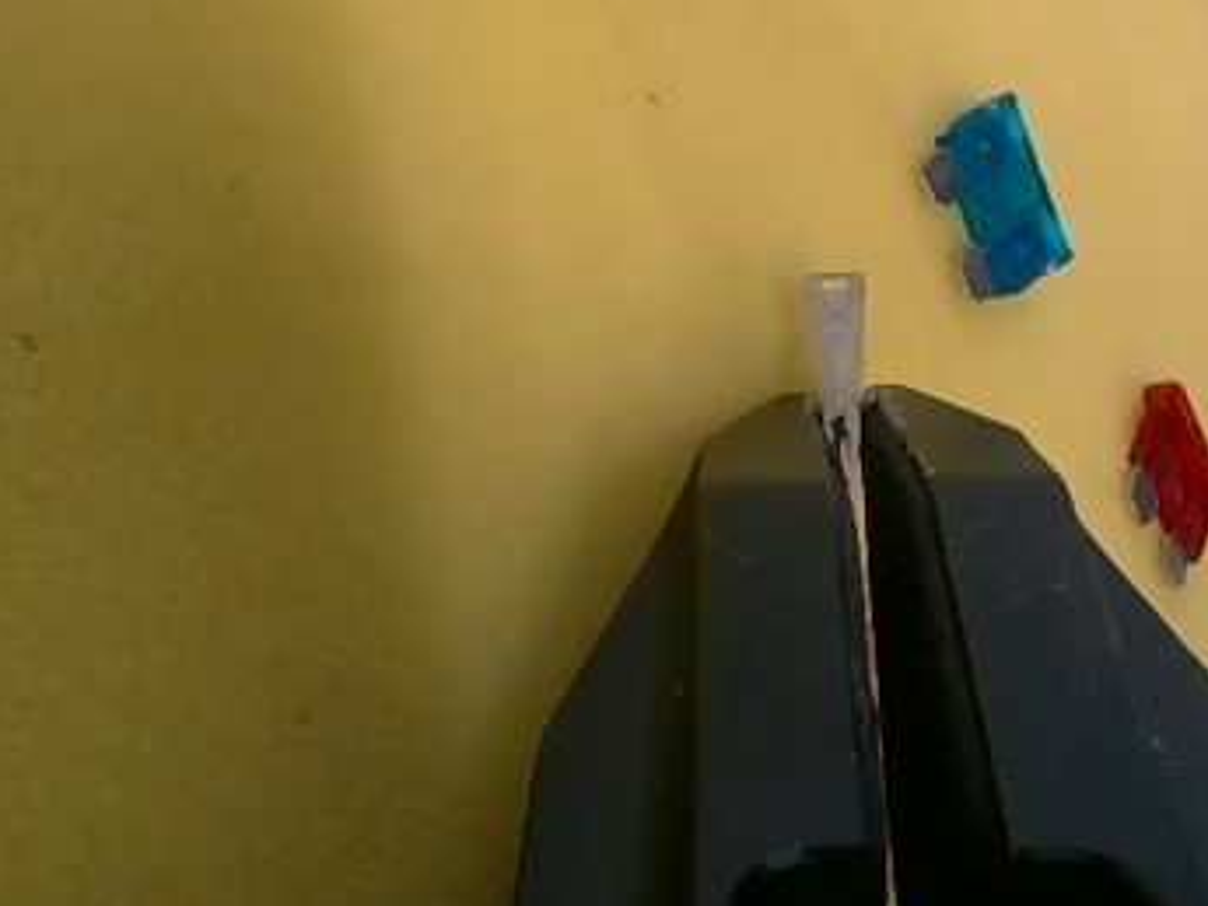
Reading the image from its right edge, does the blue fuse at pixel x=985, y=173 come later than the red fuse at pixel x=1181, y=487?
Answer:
Yes.
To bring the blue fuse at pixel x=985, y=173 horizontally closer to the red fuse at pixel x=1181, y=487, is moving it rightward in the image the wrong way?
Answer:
No.
